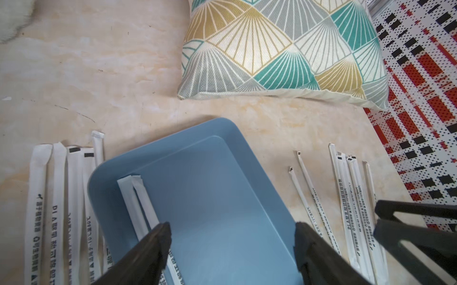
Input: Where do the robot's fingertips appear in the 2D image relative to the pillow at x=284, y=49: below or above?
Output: below
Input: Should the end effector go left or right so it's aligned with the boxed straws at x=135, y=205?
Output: left
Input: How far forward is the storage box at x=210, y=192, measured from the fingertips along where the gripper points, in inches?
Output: 4.3 in
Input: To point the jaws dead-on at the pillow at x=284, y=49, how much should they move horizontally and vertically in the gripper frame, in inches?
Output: 2.9 in right, 3.7 in up
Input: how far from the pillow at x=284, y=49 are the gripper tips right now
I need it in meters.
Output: 0.219 m
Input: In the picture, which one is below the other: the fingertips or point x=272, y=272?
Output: point x=272, y=272
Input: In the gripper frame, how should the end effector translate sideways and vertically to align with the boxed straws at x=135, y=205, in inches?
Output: 4.4 in left, 2.3 in down
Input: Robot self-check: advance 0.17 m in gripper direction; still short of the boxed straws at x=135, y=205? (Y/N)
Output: N
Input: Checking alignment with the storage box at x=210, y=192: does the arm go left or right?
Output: left
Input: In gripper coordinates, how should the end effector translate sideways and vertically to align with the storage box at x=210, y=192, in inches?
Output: 1.1 in left, 3.0 in down
